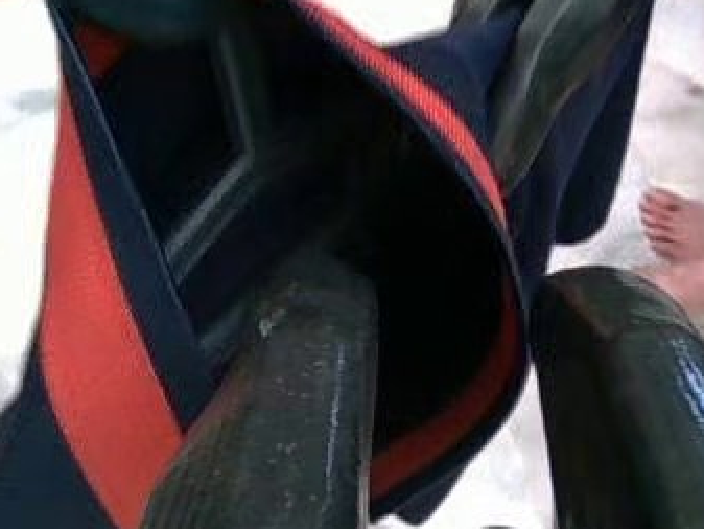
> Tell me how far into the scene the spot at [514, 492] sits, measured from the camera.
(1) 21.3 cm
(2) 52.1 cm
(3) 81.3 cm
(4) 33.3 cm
(3) 81.3 cm
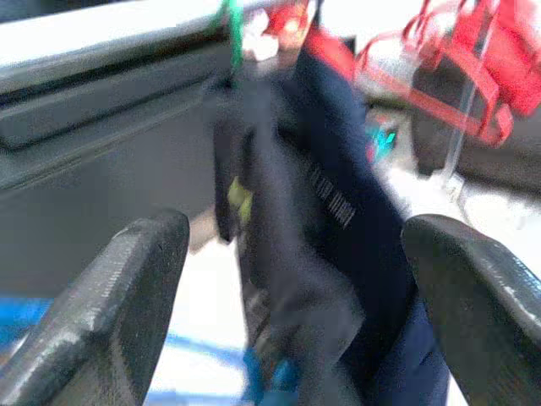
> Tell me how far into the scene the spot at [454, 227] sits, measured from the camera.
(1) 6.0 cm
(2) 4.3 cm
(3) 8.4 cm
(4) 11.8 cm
(3) 8.4 cm
